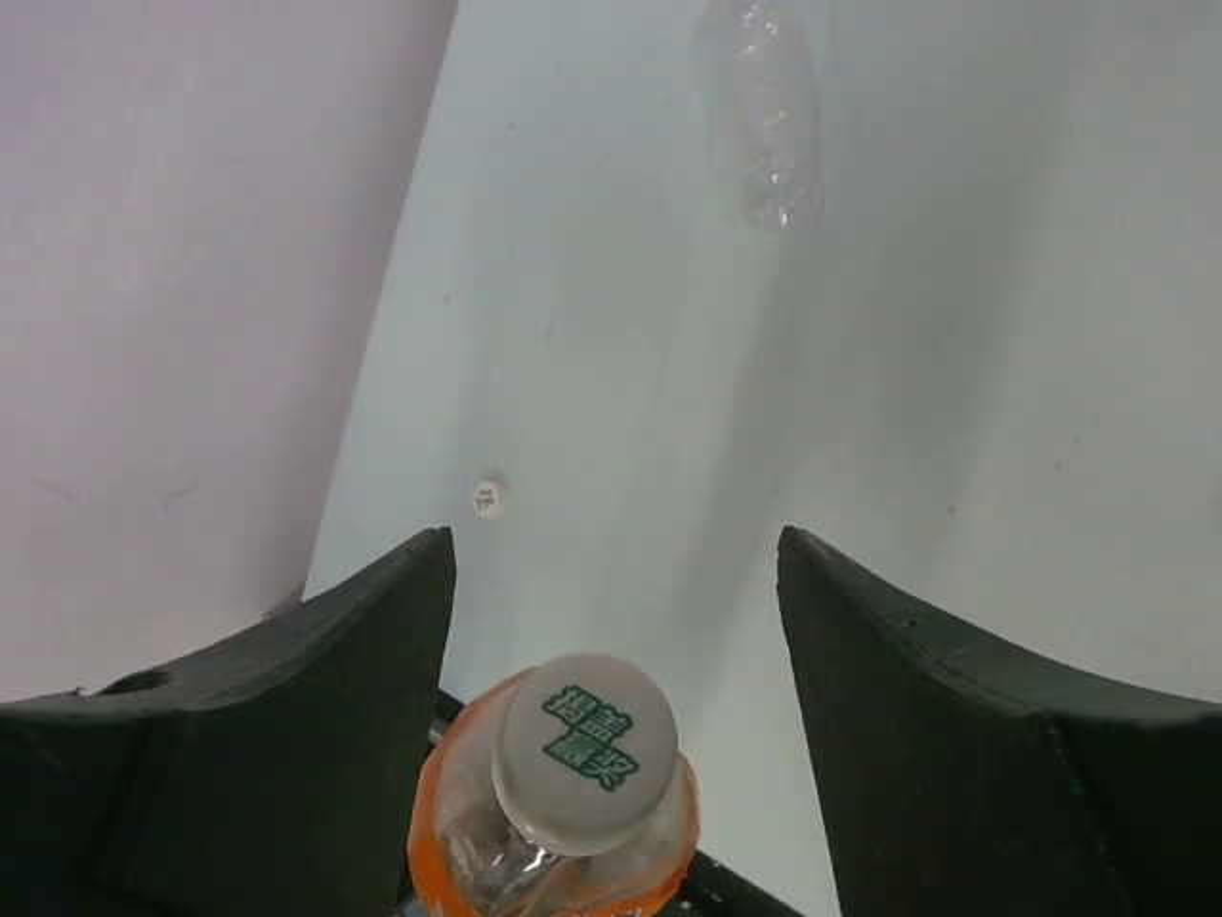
Q: If the cap near (587, 740) and the bottle near (753, 39) swapped places, would the cap near (587, 740) end up farther from the camera than it is now?
A: Yes.
Q: In top-left-origin pixel coordinates, is the y of the cap near (587, 740) minus the y of the bottle near (753, 39) positive or negative?
A: Positive.
